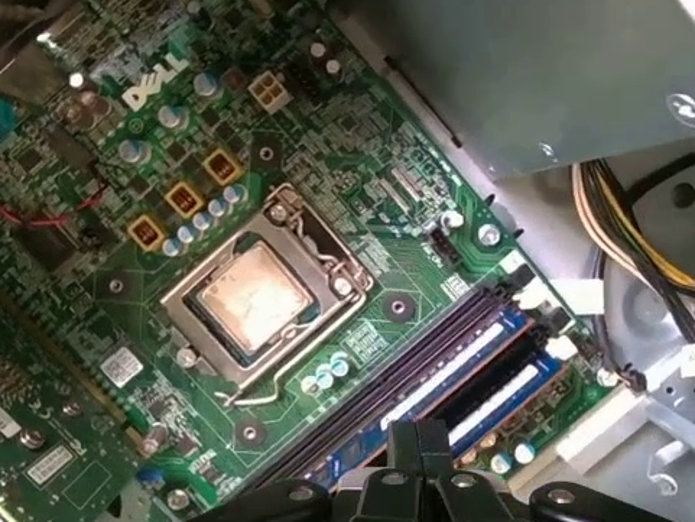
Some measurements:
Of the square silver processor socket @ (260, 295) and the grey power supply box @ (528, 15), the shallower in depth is the grey power supply box.
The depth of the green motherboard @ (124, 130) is 8 in.
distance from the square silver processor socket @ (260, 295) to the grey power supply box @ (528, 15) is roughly 5 in
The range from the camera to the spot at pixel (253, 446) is 9 in.
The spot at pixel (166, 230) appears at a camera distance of 8 in.
